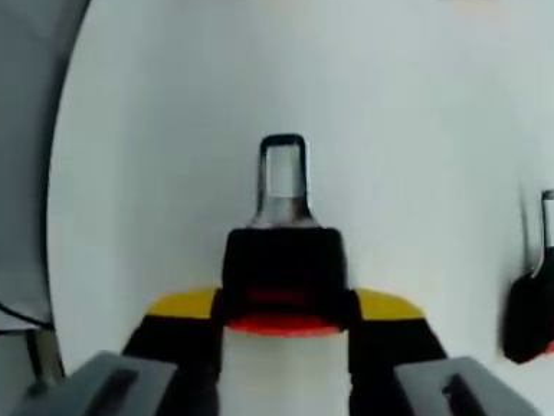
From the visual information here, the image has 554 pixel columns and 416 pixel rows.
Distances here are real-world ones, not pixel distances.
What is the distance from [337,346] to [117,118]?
0.172 metres

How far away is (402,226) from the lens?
0.428ft

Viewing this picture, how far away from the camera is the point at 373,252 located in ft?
0.430

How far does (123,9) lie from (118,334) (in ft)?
0.735

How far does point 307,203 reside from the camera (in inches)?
5.29

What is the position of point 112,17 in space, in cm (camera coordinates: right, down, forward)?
(-12.6, -13.9, 17.1)

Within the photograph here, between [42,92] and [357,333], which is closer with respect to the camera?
[357,333]

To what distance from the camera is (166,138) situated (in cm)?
15.2

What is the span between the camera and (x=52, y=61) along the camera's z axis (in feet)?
0.559

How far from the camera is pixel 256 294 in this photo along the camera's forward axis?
0.111 m

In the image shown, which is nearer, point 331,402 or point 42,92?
point 331,402

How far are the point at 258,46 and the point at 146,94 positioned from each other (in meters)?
0.071

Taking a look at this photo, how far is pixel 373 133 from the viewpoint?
136mm

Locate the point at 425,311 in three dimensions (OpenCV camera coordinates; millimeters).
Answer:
(68, 51, 125)

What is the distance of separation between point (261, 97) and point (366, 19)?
0.254ft

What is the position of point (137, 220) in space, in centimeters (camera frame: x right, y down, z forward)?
(-7.3, 0.9, 14.9)

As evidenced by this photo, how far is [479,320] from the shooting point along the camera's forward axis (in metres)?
0.119

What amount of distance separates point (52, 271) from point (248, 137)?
0.504ft

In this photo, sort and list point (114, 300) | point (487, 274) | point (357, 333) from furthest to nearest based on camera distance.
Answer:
1. point (114, 300)
2. point (487, 274)
3. point (357, 333)

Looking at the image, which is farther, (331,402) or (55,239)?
(55,239)

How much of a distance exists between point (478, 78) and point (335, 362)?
0.537ft

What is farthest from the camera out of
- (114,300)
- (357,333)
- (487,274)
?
(114,300)

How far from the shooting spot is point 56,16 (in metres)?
0.167
